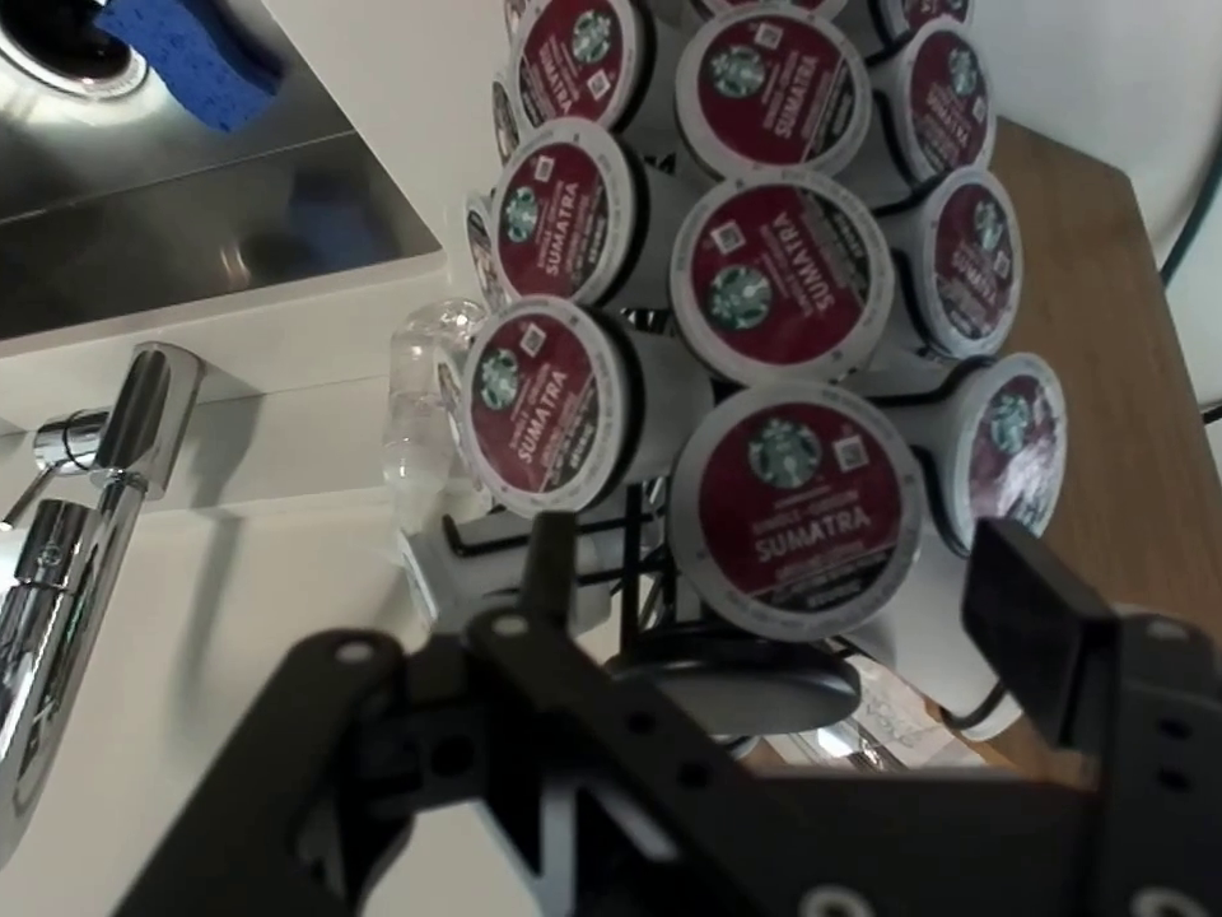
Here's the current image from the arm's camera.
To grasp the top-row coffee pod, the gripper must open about 0.049 m.
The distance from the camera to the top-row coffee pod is 0.175 m.
